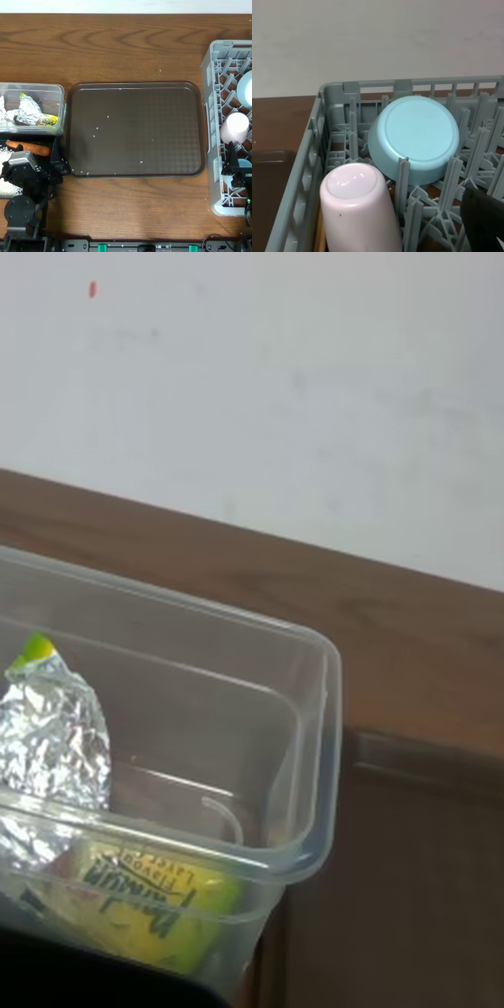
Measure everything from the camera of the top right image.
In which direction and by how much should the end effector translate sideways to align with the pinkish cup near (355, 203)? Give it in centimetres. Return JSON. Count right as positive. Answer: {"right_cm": 0.7}
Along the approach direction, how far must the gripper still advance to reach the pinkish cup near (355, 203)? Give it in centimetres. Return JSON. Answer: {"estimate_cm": 6.0}
